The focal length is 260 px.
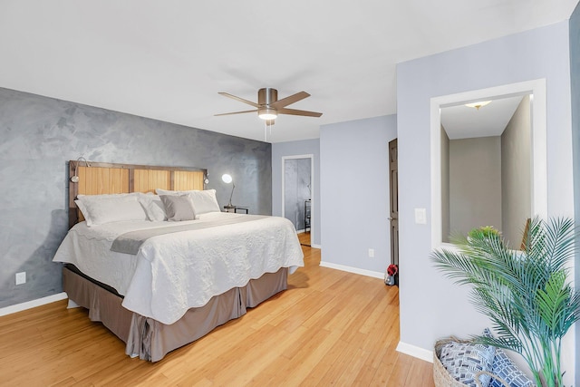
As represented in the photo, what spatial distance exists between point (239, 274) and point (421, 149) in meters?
2.03

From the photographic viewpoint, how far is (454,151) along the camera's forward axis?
5047 millimetres

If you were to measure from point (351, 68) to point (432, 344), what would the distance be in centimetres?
238

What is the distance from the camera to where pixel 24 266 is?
2877mm

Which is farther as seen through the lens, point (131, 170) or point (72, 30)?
point (131, 170)

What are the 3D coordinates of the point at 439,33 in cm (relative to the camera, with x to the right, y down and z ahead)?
(103, -109, 179)

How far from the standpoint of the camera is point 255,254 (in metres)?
2.89

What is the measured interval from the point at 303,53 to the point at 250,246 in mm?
1929

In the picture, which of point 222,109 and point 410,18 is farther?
point 222,109

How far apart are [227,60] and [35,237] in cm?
295

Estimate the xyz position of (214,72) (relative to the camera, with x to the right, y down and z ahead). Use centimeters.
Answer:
(-69, -111, 240)

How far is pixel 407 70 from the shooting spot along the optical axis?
2152 millimetres

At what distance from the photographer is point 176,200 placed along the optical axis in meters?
3.43

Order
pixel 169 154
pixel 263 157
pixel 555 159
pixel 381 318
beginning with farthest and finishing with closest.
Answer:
pixel 263 157, pixel 169 154, pixel 381 318, pixel 555 159

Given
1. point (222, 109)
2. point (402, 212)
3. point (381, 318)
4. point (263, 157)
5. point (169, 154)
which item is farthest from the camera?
point (263, 157)

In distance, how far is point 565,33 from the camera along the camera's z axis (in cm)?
161

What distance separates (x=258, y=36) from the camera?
1834 millimetres

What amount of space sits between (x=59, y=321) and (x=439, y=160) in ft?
12.6

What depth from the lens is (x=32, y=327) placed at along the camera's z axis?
251 cm

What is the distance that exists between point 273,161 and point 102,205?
3.81 meters

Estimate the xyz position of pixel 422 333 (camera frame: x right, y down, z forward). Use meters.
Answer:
(1.04, 1.10, 2.05)

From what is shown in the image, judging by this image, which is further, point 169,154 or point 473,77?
point 169,154

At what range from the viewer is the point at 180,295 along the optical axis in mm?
2076
